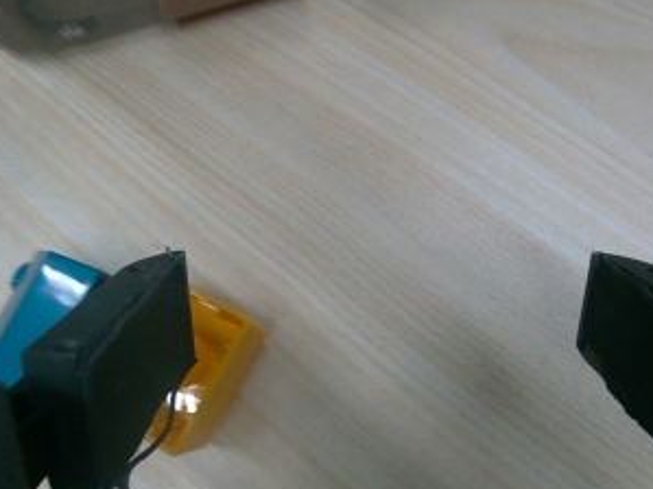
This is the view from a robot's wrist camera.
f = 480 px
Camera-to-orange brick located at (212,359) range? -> 10.6 cm
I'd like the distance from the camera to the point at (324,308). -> 12.7 cm
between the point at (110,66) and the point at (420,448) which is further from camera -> the point at (110,66)
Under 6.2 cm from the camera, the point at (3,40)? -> no
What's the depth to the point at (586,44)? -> 14.6 cm
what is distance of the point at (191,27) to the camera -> 16.1 cm
